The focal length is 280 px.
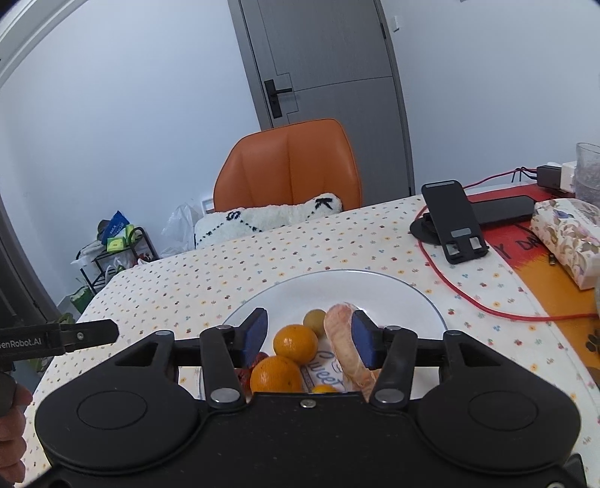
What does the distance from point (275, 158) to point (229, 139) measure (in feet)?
3.010

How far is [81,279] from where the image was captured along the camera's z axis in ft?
5.492

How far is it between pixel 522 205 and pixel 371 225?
275 mm

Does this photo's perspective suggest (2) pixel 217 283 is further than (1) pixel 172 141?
No

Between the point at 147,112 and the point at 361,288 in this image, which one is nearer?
the point at 361,288

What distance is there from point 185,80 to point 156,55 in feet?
0.966

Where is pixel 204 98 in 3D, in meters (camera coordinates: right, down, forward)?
(-0.620, -0.886, 1.414)

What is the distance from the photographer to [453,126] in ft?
3.497

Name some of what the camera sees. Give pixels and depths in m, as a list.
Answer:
- printed wrapper (324, 370): 0.229 m
- white plate (413, 297): 0.238 m
- small yellow-green fruit (314, 318): 0.255 m

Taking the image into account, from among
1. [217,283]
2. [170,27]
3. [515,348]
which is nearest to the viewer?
[515,348]

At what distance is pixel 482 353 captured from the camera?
7.0 cm

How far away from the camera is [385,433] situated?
45 mm

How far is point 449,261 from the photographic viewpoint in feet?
1.029

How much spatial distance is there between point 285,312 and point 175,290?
9.14 inches

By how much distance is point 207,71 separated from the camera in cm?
133.3

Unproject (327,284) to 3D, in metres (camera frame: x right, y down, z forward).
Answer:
(0.020, 0.038, 0.290)

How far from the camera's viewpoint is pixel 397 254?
363 mm

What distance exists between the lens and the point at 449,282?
0.281 meters
